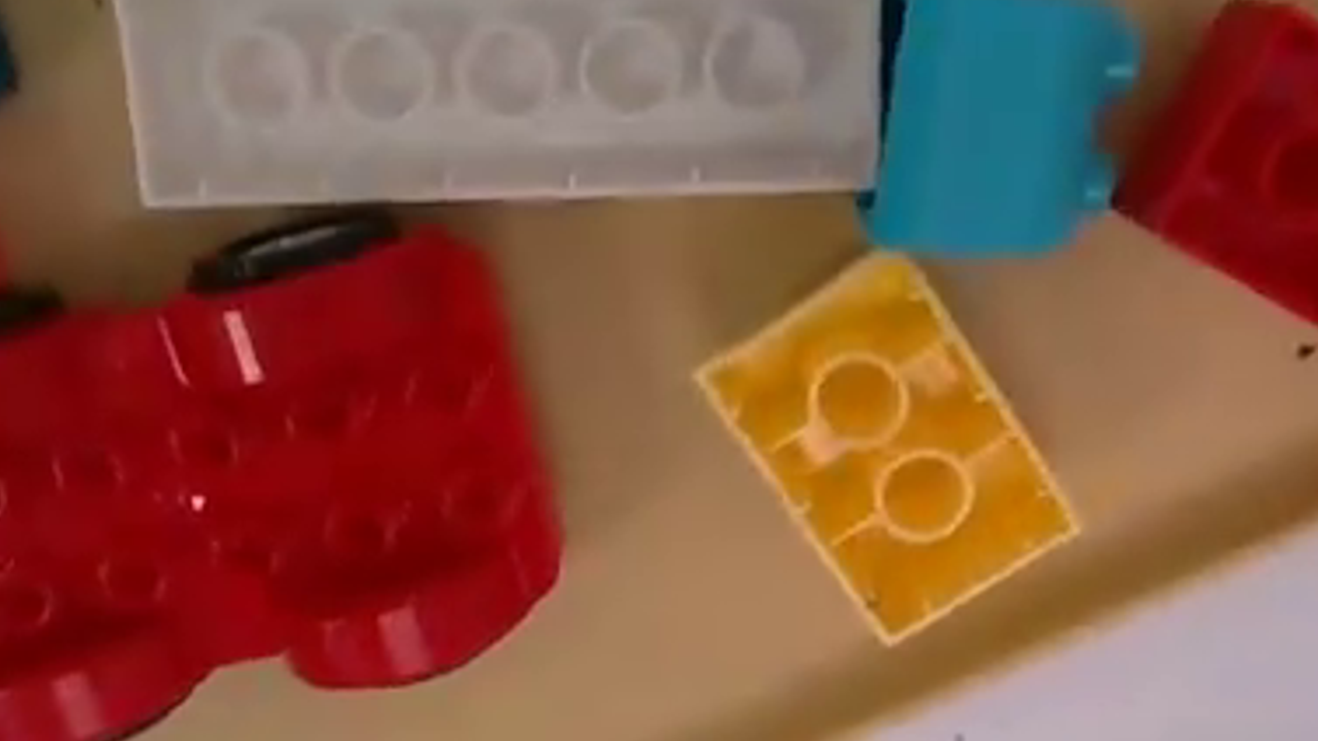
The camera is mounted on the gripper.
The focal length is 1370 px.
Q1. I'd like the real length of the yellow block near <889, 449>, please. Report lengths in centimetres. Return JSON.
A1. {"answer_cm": 4.7}

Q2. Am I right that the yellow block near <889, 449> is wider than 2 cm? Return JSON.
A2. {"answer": true}

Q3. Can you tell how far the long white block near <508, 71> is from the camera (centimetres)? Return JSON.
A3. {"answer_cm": 17.8}

